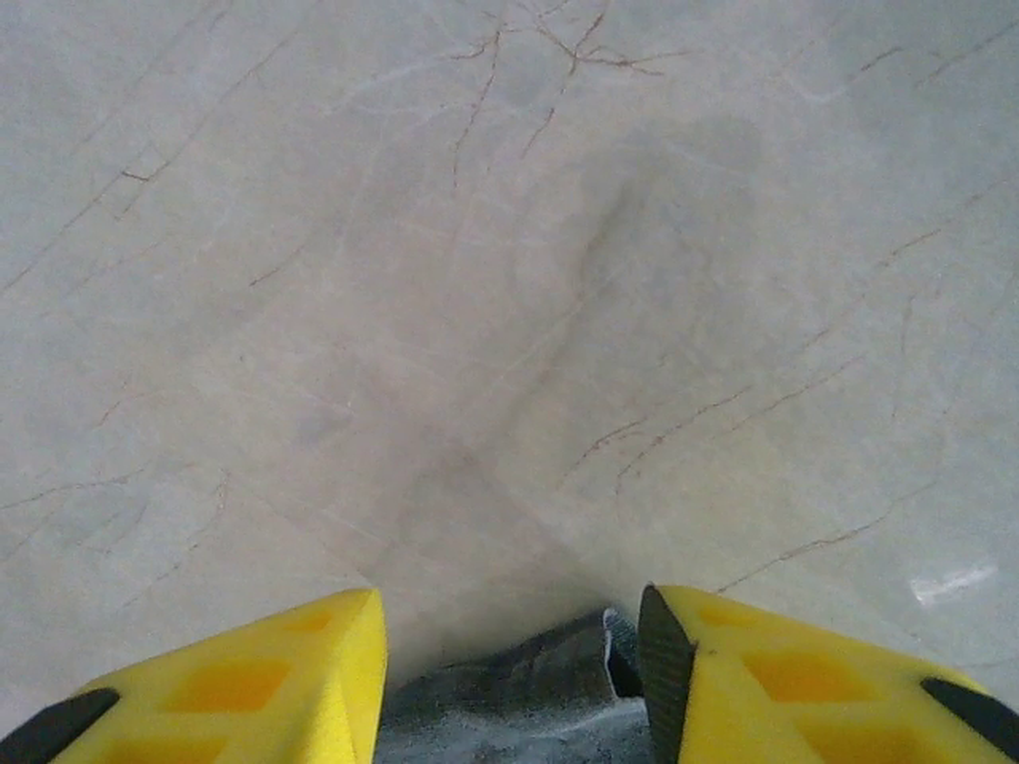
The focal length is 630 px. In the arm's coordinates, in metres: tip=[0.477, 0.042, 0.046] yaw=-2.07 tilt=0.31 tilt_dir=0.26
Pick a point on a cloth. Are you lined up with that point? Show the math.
Cloth: pixel (558, 699)
Going straight down, the gripper lands at: (545, 526)
Gap right in the image ≈ 0.005 m
Gap up in the image ≈ -0.024 m
Image right, in the arm's axes = (cos(yaw), sin(yaw)) = (cos(-2.07), sin(-2.07)) = (-0.479, -0.878)
Image up, in the arm's axes = (-sin(yaw), cos(yaw)) = (0.878, -0.479)
Move = gap right * image right + gap up * image up = 0.005 * (-0.479, -0.878) + (-0.024) * (0.878, -0.479) = (-0.023, 0.007) m
Goal = tip + move = (0.477, 0.042) + (-0.023, 0.007) = (0.454, 0.049) m
Length of the move = sqrt((-0.023)^2 + 0.007^2) = 0.024 m
Lined up (within 0.02 m)? 0.024 >= 0.02, so no
